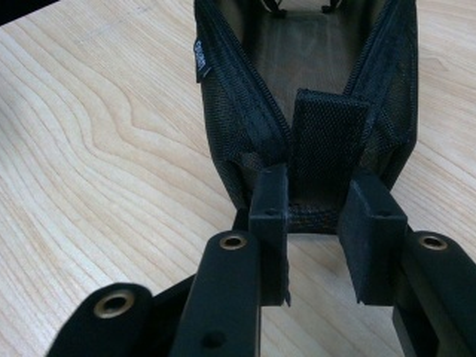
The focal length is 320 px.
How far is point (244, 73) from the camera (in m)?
0.094
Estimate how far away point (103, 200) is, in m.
0.169
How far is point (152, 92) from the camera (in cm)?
21.6
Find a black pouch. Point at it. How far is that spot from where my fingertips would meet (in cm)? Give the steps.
Where the fingertips would meet: at (307, 197), depth ≈ 11.2 cm
Black pouch: at (332, 128), depth ≈ 8.2 cm
Ahead = object depth - fingertip depth = 8.2 - 11.2 = -3.0 cm
Right of the fingertips ≈ 0.4 cm
Down from the fingertips ≈ -1.9 cm
Distance = √(ahead² + right² + down²) = √((-3.0)² + 0.4² + (-1.9)²) = 3.6 cm
